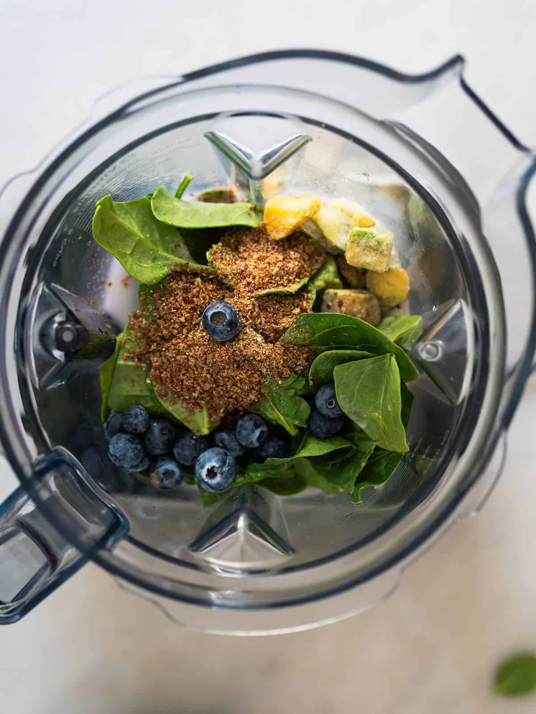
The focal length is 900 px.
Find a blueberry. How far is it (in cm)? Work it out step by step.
Position in the image: (216, 469)
Edges: (215, 493), (216, 446)
Apparent span = sqrt((216 - 215)^2 + (493 - 446)^2) = 47 px
Actual span ≈ 1.6 cm
Distance from the camera = focal length * actual span / apparent span = 900 * 1.6 / 47 = 30.6 cm
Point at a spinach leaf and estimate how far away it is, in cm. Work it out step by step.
Position in the image: (346, 337)
Edges: (293, 323), (417, 371)
Apparent span = sqrt((417 - 293)^2 + (371 - 323)^2) = 133 px
Actual span ≈ 4.6 cm
Distance from the camera = focal length * actual span / apparent span = 900 * 4.6 / 133 = 31.1 cm
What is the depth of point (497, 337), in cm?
30.6
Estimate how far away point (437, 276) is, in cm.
32.7
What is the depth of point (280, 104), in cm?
31.5
